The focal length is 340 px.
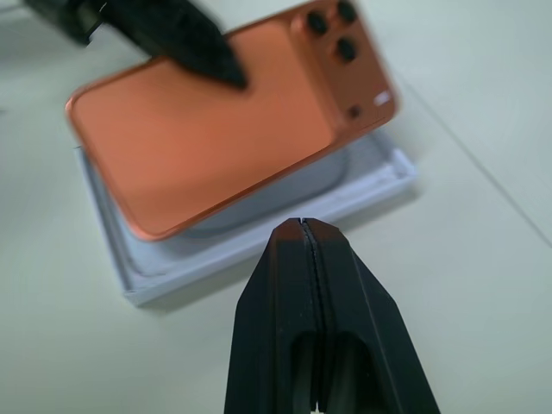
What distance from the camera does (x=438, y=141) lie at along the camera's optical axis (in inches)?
10.19

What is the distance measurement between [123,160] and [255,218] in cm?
8.2

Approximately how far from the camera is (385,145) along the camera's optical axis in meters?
0.243

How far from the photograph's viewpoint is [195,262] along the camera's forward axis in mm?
192

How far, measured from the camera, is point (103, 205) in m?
0.203

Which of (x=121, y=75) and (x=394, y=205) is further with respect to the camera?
(x=394, y=205)

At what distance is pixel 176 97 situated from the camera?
6.46 inches

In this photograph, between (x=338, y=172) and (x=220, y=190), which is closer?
(x=220, y=190)

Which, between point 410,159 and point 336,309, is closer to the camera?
point 336,309

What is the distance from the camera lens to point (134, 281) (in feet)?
0.606

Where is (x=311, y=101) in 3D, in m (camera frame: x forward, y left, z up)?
(0.182, -0.022, 0.057)

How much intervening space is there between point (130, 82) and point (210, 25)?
47 millimetres

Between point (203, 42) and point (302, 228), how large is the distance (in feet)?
0.396

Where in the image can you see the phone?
[224, 120]

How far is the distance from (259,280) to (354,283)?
2.0cm

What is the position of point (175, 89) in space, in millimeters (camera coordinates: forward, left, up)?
(164, 46, 57)

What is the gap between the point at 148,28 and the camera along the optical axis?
0.513ft

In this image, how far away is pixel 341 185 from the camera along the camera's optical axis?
22.6 cm
